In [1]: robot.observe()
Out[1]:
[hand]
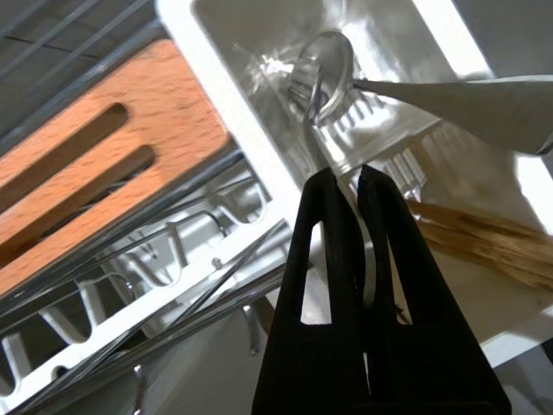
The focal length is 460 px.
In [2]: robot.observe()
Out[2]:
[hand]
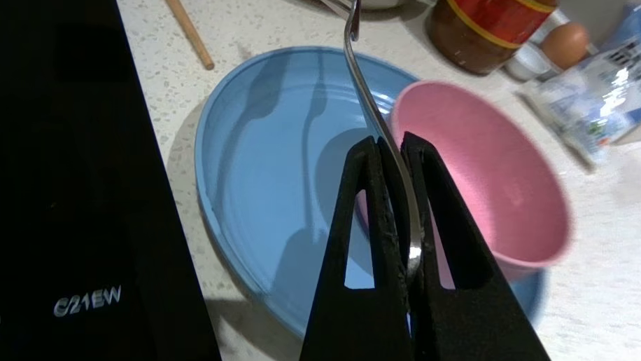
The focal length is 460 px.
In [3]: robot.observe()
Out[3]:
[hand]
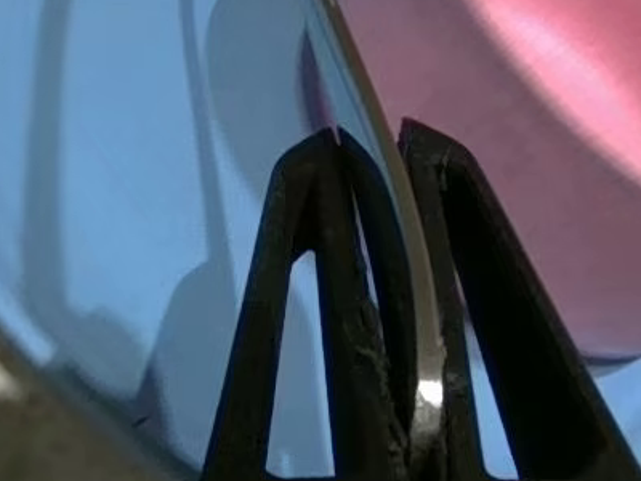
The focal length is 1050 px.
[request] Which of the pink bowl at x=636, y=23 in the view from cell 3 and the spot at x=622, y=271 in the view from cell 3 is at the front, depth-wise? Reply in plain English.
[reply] Should be the spot at x=622, y=271 in the view from cell 3.
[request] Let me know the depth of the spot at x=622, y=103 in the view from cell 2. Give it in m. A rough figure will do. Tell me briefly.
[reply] 0.35m, roughly.
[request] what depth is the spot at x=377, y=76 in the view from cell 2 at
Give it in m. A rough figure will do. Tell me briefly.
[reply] About 0.30m.
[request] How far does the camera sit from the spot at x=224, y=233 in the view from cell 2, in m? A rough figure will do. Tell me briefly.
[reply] Roughly 0.19m.
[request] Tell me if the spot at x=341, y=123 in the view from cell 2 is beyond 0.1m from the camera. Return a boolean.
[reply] True
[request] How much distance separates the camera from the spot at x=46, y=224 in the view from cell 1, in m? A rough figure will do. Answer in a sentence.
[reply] The camera is 0.20m from the spot at x=46, y=224 in the view from cell 1.
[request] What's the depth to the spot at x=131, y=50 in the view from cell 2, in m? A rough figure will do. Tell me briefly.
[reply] Approximately 0.25m.
